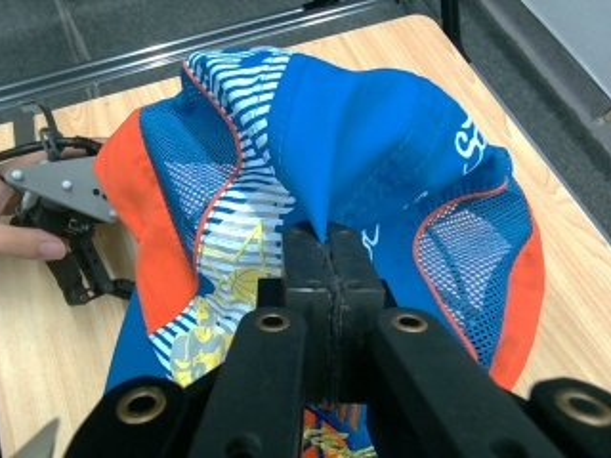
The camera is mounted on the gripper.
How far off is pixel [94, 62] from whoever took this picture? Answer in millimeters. 1200 mm or so.
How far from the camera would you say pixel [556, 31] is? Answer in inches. About 54.5 in.
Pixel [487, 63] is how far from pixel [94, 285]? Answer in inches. roughly 57.8 in
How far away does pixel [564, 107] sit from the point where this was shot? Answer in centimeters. That's 137.3 cm.
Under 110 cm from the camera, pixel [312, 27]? no
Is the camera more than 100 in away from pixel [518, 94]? no
